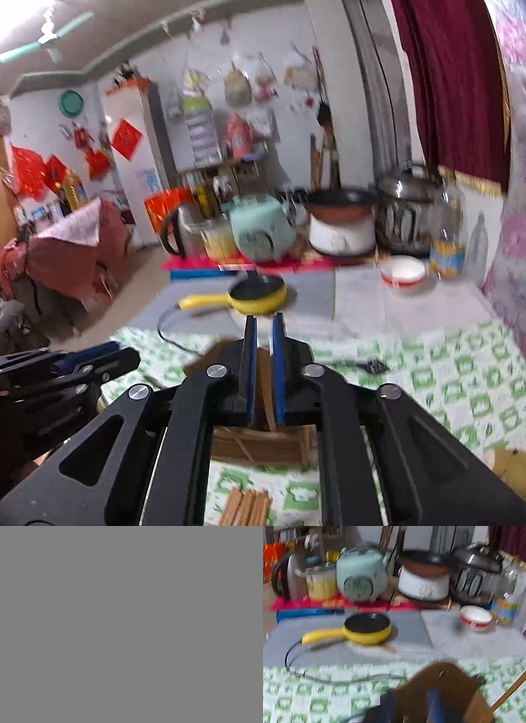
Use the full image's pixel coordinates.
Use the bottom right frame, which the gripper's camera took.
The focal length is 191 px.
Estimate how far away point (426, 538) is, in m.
1.919
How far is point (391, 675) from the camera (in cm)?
46.1
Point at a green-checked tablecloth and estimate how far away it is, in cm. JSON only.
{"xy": [293, 707], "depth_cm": 34.7}
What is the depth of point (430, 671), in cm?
21.9
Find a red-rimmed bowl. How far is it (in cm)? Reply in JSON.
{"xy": [476, 617], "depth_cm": 65.6}
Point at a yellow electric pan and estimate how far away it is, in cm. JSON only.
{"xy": [367, 629], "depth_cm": 55.7}
